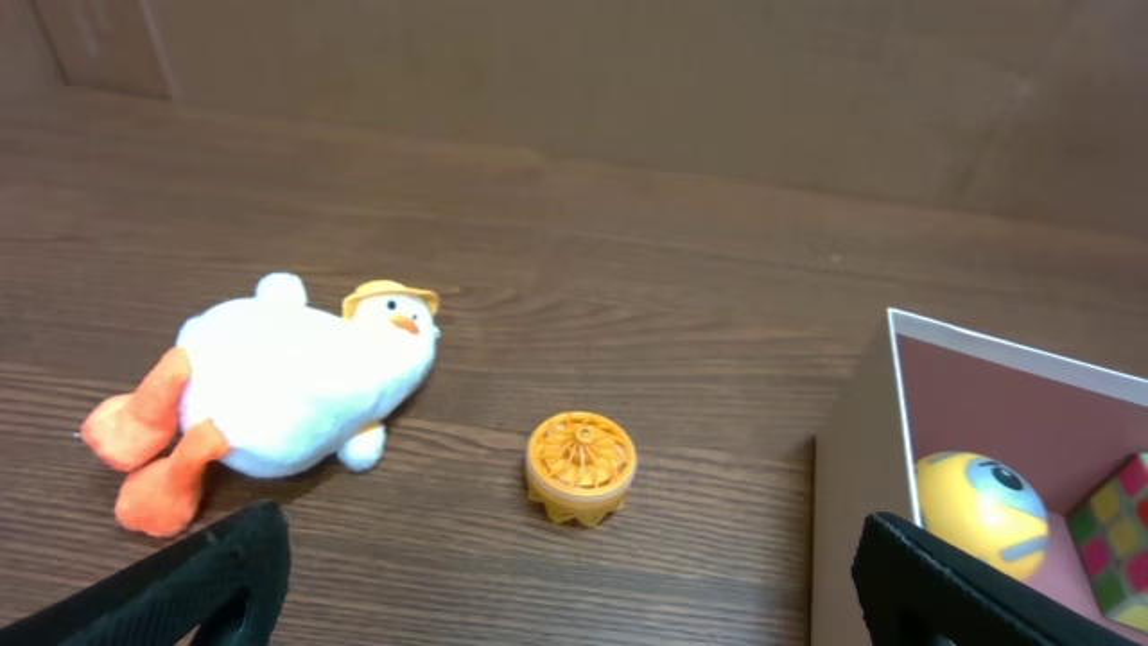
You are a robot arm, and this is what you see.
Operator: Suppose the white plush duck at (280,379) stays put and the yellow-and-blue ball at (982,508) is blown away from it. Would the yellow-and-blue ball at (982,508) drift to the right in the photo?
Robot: yes
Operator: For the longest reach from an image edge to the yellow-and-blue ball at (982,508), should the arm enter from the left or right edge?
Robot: left
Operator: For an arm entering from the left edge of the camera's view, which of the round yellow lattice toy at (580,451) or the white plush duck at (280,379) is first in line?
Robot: the white plush duck
